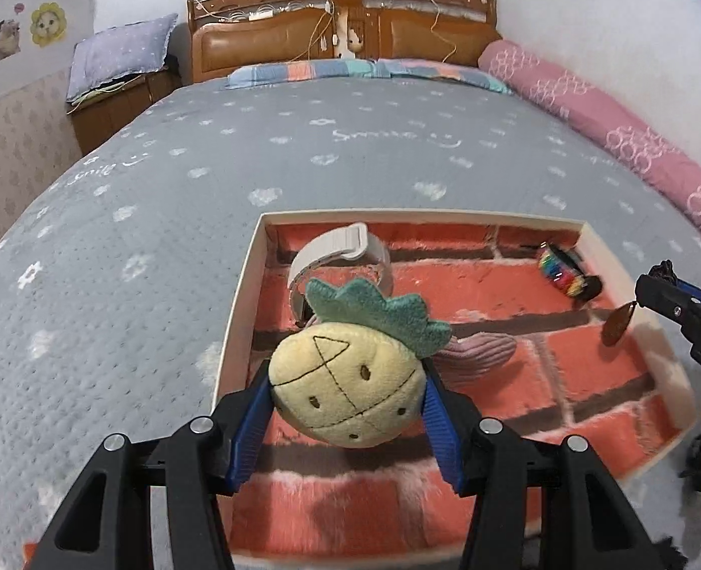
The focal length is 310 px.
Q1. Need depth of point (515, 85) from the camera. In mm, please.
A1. 1082mm.

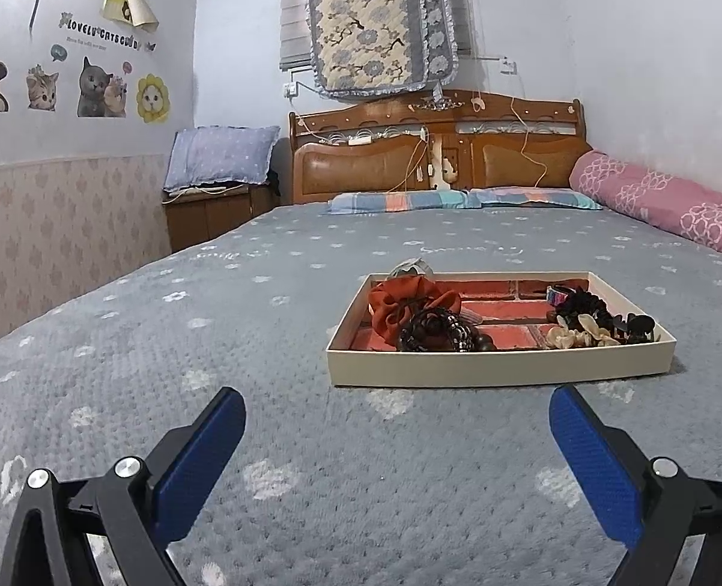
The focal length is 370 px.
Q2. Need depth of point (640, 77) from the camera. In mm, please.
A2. 1141mm.

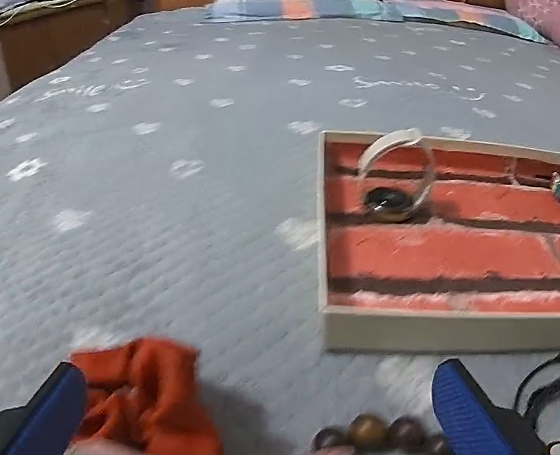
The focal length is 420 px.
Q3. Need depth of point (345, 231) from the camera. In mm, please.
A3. 329mm.

